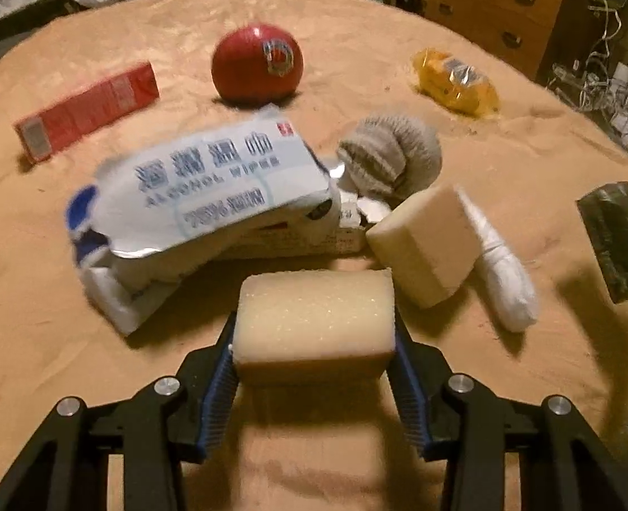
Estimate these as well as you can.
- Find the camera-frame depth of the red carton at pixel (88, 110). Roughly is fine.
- 0.21 m
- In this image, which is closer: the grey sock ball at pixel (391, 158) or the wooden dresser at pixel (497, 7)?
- The grey sock ball
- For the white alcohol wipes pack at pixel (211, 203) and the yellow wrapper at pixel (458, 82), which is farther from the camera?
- The yellow wrapper
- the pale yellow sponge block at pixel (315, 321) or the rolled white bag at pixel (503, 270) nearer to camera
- The pale yellow sponge block
